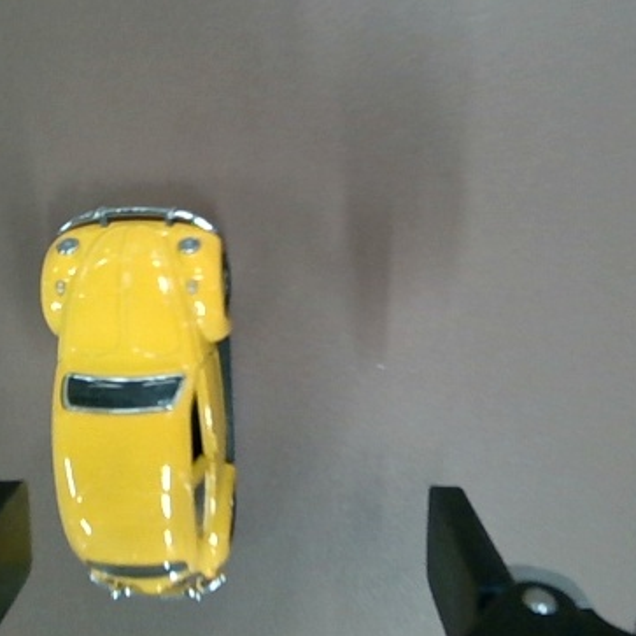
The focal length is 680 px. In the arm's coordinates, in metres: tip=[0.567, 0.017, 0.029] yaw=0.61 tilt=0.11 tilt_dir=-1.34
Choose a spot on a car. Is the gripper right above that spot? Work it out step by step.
Car: pixel (137, 281)
Going straight down, the gripper lands at: (244, 439)
Error right in the image ≈ -0.022 m
Error up in the image ≈ 0.053 m
Image right, in the arm's axes = (cos(yaw), sin(yaw)) = (cos(0.61), sin(0.61)) = (0.820, 0.573)
Image up, in the arm's axes = (-sin(yaw), cos(yaw)) = (-0.573, 0.820)
Move = error right · image right + error up · image up = -0.022 · (0.820, 0.573) + 0.053 · (-0.573, 0.820) = (-0.048, 0.031) m
New position = tip + move = (0.567, 0.017) + (-0.048, 0.031) = (0.519, 0.048) m
Length of the move = √((-0.048)² + 0.031²) = 0.057 m
Lined up (within 0.02 m)? 0.057 ≥ 0.02, so no
